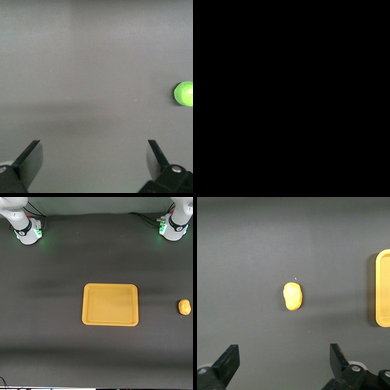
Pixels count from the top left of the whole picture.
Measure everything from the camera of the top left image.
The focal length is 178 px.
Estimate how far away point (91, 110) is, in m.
0.590
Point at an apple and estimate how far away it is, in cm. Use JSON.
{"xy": [187, 94], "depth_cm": 50.2}
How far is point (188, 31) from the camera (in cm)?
53.7
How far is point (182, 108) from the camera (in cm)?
57.8
